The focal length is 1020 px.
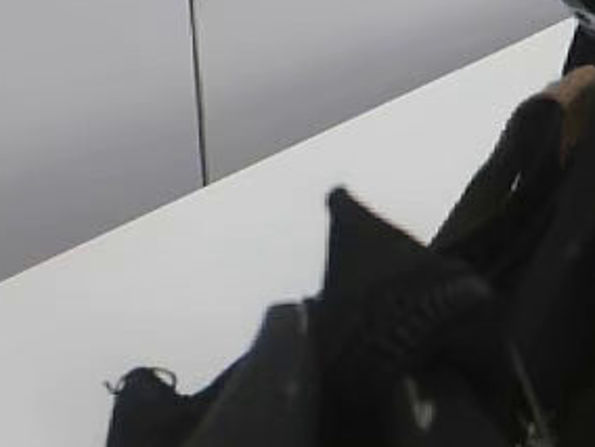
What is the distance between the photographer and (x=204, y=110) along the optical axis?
2.146 feet

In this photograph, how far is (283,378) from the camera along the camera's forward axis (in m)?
0.099

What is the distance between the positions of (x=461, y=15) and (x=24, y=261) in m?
0.396

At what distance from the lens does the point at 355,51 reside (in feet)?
2.399

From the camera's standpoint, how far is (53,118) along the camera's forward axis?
1.901ft

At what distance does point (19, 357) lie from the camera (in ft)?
1.500

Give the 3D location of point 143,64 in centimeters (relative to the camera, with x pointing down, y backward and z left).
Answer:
(-9.4, -60.7, 9.2)

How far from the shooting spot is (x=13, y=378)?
17.56 inches

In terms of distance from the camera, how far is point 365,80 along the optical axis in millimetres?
754

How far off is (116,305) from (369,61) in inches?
13.26

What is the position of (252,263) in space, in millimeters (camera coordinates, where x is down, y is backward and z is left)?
(19, -509, 22)

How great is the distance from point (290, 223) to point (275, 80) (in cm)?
17.9

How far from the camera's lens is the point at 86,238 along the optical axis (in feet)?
2.066

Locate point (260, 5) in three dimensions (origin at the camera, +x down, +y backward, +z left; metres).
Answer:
(-0.140, -0.650, 0.024)

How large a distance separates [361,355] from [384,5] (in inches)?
25.77

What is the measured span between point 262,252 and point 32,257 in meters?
0.165

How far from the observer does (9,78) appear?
1.806 feet

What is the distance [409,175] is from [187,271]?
0.482 feet
